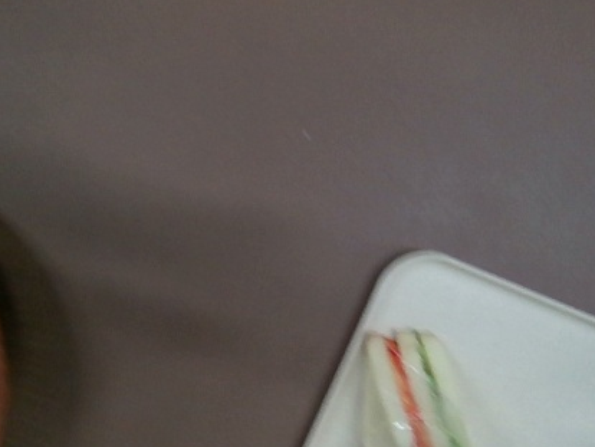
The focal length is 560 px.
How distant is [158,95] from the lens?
1.263 ft

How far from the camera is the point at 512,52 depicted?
38.1 cm

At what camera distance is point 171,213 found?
1.267ft

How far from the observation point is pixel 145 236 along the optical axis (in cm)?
38.7

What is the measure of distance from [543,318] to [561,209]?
0.242 feet

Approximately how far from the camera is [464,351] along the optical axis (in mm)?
385

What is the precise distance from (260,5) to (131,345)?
9.91 inches

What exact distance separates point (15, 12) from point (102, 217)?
0.509 feet

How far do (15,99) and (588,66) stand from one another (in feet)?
1.27

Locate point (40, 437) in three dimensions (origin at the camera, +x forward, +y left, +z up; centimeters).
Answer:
(39.0, 19.1, -15.9)

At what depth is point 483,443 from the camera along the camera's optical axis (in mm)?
386

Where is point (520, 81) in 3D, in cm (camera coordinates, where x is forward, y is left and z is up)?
(38.1, -14.5, 9.2)

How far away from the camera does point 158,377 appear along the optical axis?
1.274 ft

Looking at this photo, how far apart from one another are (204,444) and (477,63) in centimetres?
32.2

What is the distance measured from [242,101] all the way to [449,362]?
0.23m

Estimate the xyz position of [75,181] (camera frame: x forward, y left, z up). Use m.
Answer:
(0.387, 0.157, 0.029)

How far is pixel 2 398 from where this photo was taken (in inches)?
13.72

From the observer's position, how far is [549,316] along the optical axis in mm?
384
